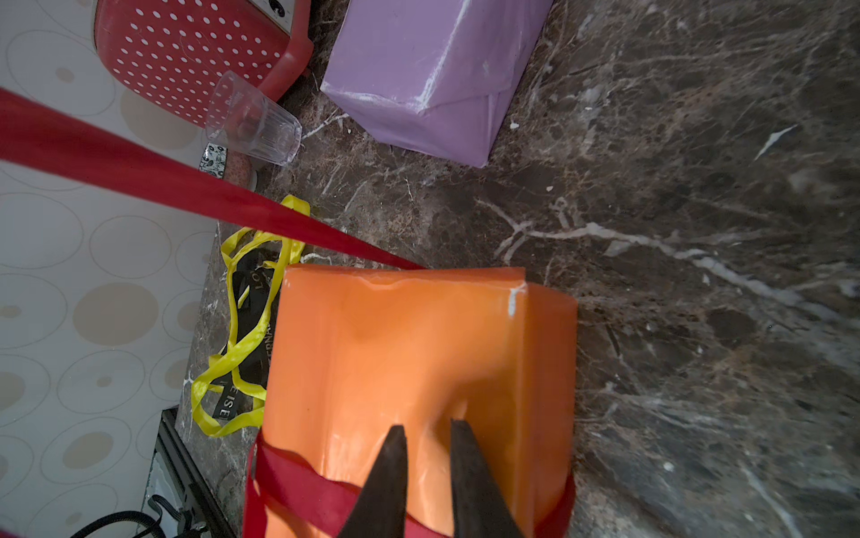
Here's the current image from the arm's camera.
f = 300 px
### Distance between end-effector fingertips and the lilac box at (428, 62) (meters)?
The lilac box at (428, 62) is 0.183 meters away.

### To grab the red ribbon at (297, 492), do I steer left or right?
Pretty sure it's left.

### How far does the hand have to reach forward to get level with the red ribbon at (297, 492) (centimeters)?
2.2 centimeters or so.

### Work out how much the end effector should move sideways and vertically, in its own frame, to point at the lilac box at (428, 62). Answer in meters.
Aligning the claw with the lilac box at (428, 62) in the end effector's frame takes 0.002 meters left and 0.109 meters up.

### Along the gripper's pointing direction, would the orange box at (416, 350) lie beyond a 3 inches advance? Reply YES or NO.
NO

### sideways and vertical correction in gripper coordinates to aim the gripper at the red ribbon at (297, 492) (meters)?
The gripper should go 0.064 meters left and 0.069 meters down.

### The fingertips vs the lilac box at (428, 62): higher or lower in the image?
In the image, the fingertips appear lower than the lilac box at (428, 62).

